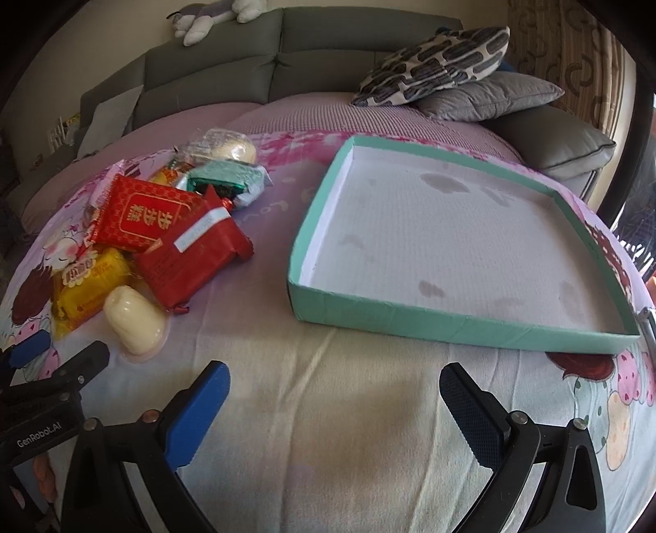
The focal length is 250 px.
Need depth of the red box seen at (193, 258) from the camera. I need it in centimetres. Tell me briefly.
Looks like 13.3 cm.
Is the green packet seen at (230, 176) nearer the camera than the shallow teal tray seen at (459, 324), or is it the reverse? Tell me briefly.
The shallow teal tray, by the look of it.
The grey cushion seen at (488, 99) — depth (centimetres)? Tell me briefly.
The depth is 36.2 cm.
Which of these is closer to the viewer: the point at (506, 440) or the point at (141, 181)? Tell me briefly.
The point at (506, 440), by the look of it.
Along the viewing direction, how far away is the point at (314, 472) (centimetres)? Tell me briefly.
8.8 cm.
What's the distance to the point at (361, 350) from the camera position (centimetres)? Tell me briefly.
Looks like 12.7 cm.
